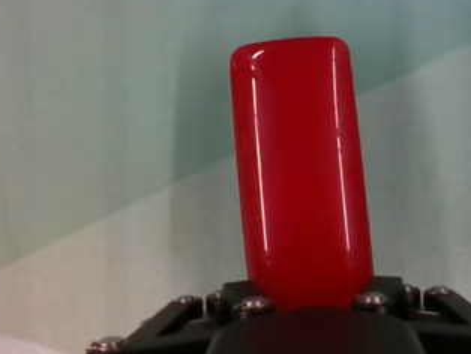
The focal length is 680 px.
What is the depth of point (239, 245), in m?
0.29
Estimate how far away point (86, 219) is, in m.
0.29
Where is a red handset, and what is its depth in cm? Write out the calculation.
Position in the image: (293, 90)
Endpoints: (239, 180), (362, 168)
Size in pixels = √((362 - 239)² + (180 - 168)²) = 124 px
Real size ≈ 3.3 cm
Depth = focal length · real size / size in pixels = 680 · 3.3 / 124 = 18.1 cm
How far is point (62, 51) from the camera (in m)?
0.29
